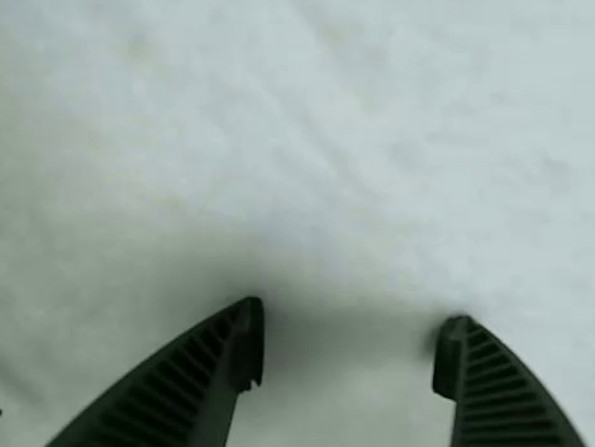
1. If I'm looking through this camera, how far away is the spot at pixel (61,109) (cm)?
That's 10.4 centimeters.
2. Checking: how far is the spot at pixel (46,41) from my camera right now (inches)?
It's 3.9 inches away.
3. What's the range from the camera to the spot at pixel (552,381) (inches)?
Somewhere near 5.0 inches.
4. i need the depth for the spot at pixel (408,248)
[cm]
It's roughly 11.6 centimeters from the lens.
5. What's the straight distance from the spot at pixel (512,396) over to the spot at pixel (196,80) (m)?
They're about 0.076 meters apart.
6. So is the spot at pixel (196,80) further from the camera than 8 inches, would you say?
No.
